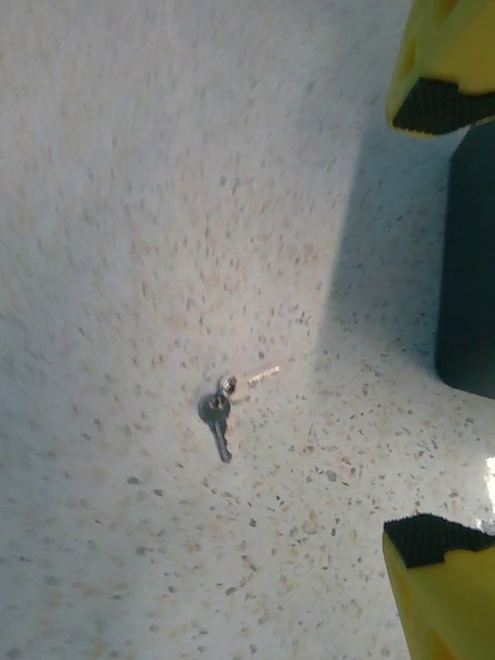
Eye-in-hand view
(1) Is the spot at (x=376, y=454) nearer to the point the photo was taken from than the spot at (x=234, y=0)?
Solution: Yes.
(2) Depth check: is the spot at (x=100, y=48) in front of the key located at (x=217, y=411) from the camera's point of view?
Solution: No.
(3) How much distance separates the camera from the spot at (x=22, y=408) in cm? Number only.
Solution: 18.6
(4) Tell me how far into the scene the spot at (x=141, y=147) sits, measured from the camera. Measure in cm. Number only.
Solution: 26.0
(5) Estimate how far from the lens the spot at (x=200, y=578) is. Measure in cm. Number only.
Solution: 16.5
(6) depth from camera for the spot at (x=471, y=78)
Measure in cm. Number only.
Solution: 7.4
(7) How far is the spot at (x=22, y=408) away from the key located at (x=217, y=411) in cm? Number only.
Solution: 8.5
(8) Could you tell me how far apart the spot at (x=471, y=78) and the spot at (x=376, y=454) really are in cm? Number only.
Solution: 15.5
